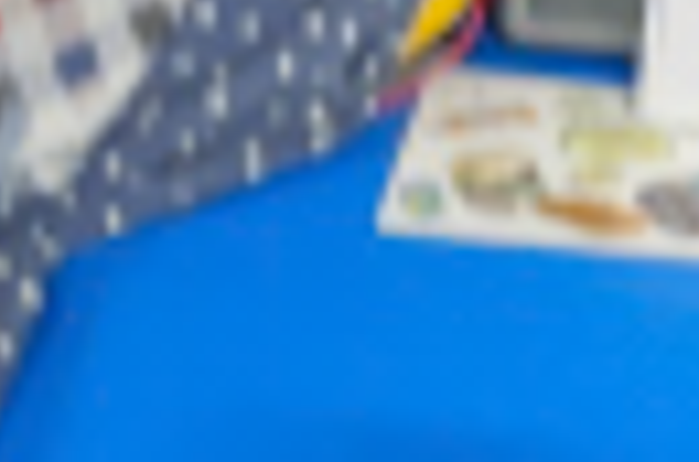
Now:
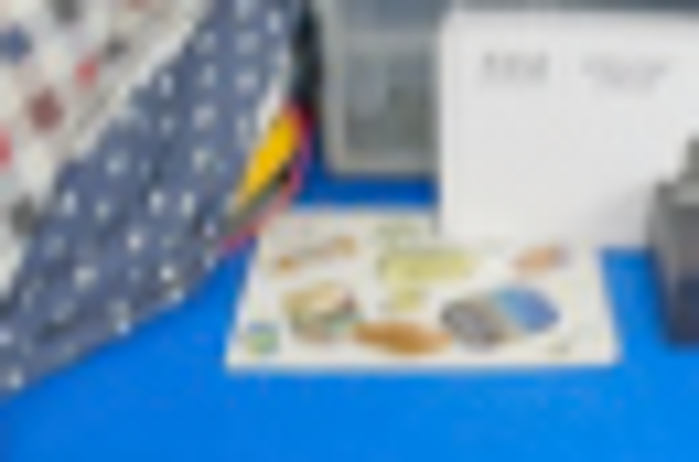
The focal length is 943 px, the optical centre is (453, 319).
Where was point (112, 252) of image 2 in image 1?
[253, 80]
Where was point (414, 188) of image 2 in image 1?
[603, 62]
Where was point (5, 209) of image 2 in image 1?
[129, 10]
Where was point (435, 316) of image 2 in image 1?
[630, 196]
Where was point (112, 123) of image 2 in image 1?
out of view
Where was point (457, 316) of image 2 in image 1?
[656, 198]
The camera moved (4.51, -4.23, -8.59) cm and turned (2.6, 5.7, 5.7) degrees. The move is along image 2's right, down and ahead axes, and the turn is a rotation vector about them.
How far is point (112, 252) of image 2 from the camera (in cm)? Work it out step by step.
Match in image 1: (253, 80)
Lens distortion: too large to triangulate
Depth by eye ≈ 49.2 cm
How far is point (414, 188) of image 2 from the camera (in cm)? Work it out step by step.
Match in image 1: (603, 62)
Lens distortion: too large to triangulate
Depth by eye ≈ 64.4 cm
